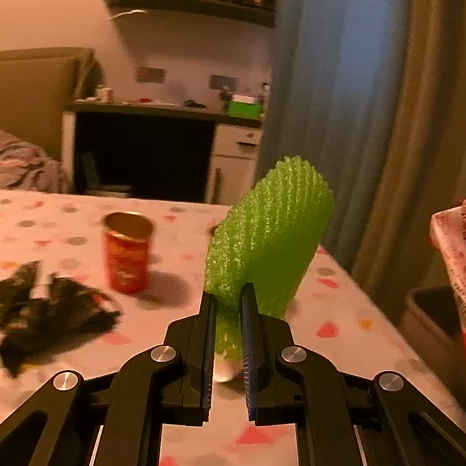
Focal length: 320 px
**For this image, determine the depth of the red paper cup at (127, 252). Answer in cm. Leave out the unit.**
34

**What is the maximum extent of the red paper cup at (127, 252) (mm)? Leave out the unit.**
104

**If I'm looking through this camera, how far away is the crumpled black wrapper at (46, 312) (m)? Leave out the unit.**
0.26

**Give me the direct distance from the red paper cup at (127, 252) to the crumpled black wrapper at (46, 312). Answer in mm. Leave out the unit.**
115

